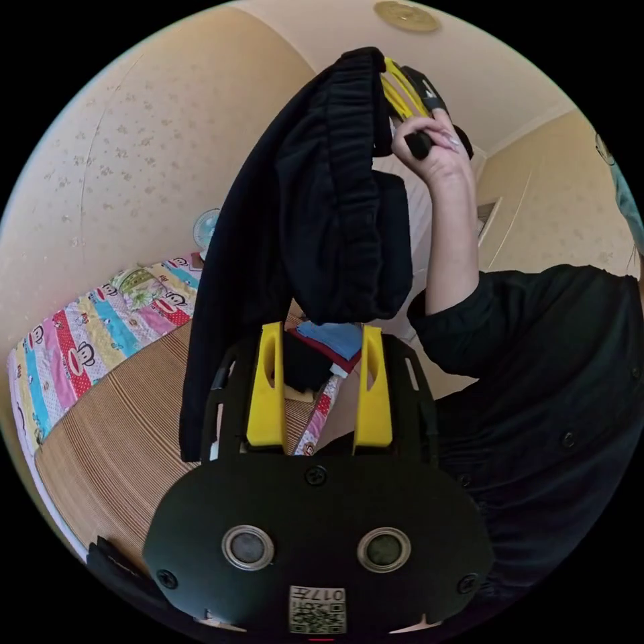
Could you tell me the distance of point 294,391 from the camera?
82.3 cm

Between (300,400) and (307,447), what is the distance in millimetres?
216

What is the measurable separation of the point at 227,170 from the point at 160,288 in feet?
4.233

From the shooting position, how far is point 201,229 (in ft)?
4.013

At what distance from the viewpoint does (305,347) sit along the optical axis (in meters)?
0.928

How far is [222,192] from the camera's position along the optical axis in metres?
1.403

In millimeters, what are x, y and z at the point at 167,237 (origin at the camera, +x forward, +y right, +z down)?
(1132, -1331, -771)

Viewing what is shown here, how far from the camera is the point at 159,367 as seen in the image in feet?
2.097

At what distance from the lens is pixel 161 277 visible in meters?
1.060

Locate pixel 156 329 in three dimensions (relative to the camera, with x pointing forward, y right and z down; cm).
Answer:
(77.2, -91.2, 0.4)

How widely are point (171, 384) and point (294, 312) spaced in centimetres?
84.7

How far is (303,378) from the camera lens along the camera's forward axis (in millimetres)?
825

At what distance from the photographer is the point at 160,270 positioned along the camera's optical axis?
1118 millimetres

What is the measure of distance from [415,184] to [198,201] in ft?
8.506

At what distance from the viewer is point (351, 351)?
0.951 meters

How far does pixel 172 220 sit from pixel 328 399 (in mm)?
1803

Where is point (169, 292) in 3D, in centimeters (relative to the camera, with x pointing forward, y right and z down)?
(100.7, -106.4, -24.6)

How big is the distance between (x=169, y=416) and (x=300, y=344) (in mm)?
671
